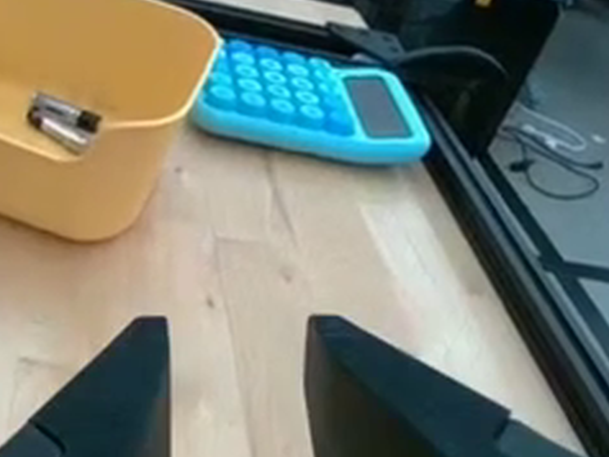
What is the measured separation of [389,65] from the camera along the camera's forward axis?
0.631 metres

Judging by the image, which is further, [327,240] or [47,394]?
[327,240]

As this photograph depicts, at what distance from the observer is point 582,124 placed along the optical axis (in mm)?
3295

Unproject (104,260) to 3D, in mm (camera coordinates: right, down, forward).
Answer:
(-96, 15, 387)

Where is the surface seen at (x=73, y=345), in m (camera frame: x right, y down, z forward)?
(-0.097, 0.049, 0.336)

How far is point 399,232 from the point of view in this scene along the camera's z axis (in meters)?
0.498

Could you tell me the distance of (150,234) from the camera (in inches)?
16.29

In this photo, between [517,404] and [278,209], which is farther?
[278,209]

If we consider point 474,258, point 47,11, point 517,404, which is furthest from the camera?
point 474,258

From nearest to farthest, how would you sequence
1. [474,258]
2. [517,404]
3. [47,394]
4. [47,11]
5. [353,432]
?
[353,432], [47,394], [517,404], [47,11], [474,258]

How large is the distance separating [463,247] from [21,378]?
0.285m

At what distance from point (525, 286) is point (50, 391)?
0.853 feet

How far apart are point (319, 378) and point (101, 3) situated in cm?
39.4

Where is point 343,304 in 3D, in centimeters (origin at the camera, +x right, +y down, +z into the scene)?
(1.7, 3.8, 42.4)

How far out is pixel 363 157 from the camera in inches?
20.92

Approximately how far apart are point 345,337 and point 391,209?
420 mm

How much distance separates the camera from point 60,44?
1.509 feet

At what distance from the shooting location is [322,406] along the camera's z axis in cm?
9.7

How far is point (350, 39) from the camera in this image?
0.664m

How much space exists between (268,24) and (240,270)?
0.295 metres

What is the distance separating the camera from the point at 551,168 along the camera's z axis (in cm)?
287.0

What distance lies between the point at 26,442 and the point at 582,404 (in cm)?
37.7
